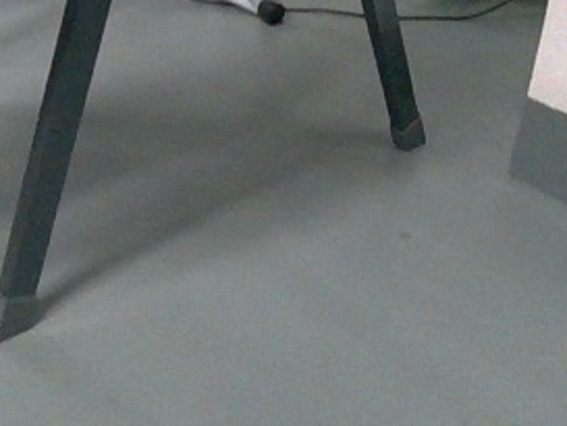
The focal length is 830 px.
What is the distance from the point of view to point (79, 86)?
80.1 cm

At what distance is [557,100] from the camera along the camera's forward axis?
3.647 feet

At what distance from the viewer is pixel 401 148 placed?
4.042ft

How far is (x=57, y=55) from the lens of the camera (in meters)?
0.785

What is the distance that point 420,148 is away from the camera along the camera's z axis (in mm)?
1234

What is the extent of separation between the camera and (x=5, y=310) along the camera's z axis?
870mm

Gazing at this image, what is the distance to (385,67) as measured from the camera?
45.89 inches
